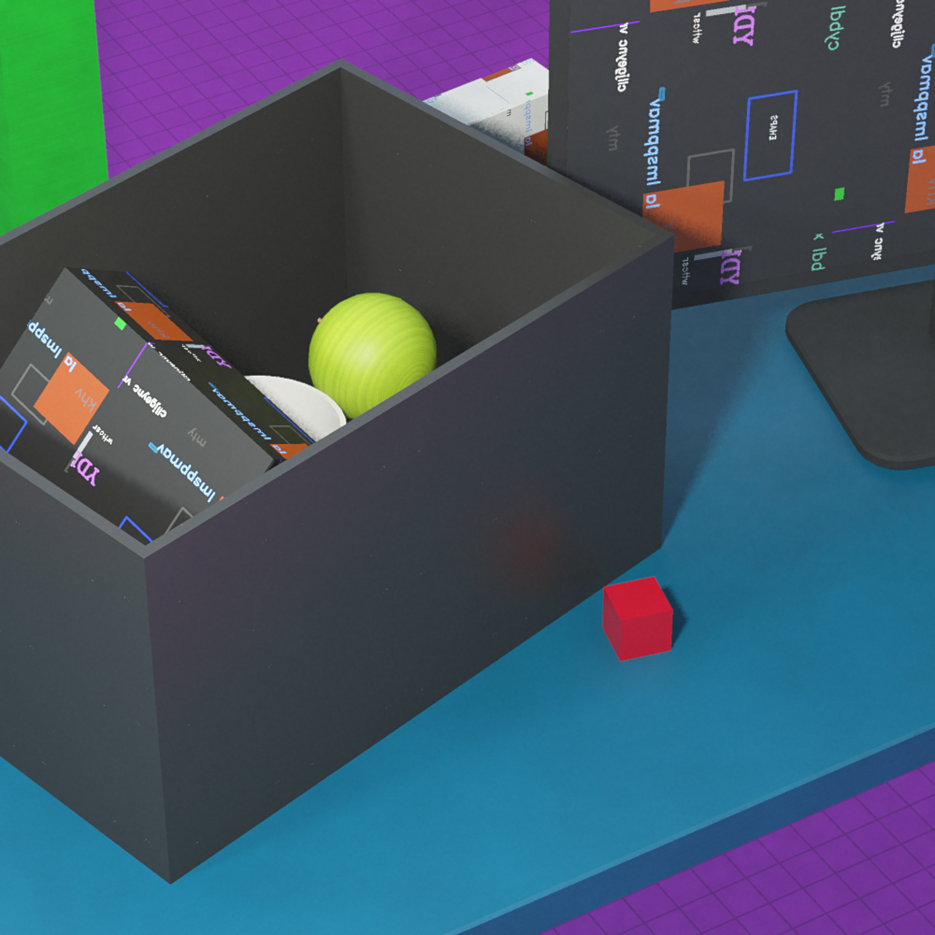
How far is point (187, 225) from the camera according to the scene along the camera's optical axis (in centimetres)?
190.2

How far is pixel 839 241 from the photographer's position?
197.8 cm

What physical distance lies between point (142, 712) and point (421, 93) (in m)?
2.42

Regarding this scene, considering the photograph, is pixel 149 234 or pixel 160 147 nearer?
pixel 149 234

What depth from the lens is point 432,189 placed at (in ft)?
6.33

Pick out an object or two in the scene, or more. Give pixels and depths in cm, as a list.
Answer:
- cube [637,618]: 184.6 cm

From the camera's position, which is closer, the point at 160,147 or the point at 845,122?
the point at 845,122

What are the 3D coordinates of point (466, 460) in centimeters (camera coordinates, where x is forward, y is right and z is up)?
(175.3, -0.1, 0.4)

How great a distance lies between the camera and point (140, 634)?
5.339ft

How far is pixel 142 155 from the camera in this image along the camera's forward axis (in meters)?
3.90

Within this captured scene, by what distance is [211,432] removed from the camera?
5.476 feet

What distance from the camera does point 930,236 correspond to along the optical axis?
2.00 meters

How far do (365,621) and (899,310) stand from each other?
0.52 m

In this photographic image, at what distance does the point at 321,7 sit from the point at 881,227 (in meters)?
2.27

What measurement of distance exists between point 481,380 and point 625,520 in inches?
7.90

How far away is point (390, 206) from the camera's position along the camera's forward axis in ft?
6.45

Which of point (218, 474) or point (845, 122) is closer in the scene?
point (218, 474)

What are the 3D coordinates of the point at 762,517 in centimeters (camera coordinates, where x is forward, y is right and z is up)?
(196.2, 17.3, -2.9)
